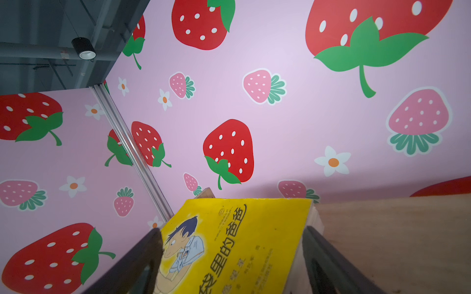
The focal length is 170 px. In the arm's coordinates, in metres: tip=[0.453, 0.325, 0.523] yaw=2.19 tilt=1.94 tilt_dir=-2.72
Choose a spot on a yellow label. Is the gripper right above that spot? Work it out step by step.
Yellow label: at (233, 252)
Spot straight below the gripper: (254, 284)
Offset right in the image ≈ -0.012 m
Offset up in the image ≈ 0.028 m
Image right, in the arm's axes = (cos(yaw), sin(yaw)) = (cos(2.19), sin(2.19)) = (-0.580, 0.814)
Image up, in the arm's axes = (-sin(yaw), cos(yaw)) = (-0.814, -0.580)
Move = offset right × image right + offset up × image up = -0.012 × (-0.580, 0.814) + 0.028 × (-0.814, -0.580) = (-0.016, -0.026) m
Target = tip + move = (0.453, 0.325) + (-0.016, -0.026) = (0.437, 0.299) m
Distance to move = √((-0.016)² + (-0.026)²) = 0.031 m
Lined up (within 0.02 m)? 0.031 ≥ 0.02, so no
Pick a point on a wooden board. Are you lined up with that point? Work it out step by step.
Wooden board: at (404, 239)
Spot straight below the gripper: (254, 284)
Offset right in the image ≈ 0.108 m
Offset up in the image ≈ 0.029 m
Image right, in the arm's axes = (cos(yaw), sin(yaw)) = (cos(2.19), sin(2.19)) = (-0.580, 0.814)
Image up, in the arm's axes = (-sin(yaw), cos(yaw)) = (-0.814, -0.580)
Move = offset right × image right + offset up × image up = 0.108 × (-0.580, 0.814) + 0.029 × (-0.814, -0.580) = (-0.086, 0.071) m
Target = tip + move = (0.453, 0.325) + (-0.086, 0.071) = (0.367, 0.396) m
Distance to move = √((-0.086)² + 0.071²) = 0.112 m
Lined up (within 0.02 m)? 0.112 ≥ 0.02, so no
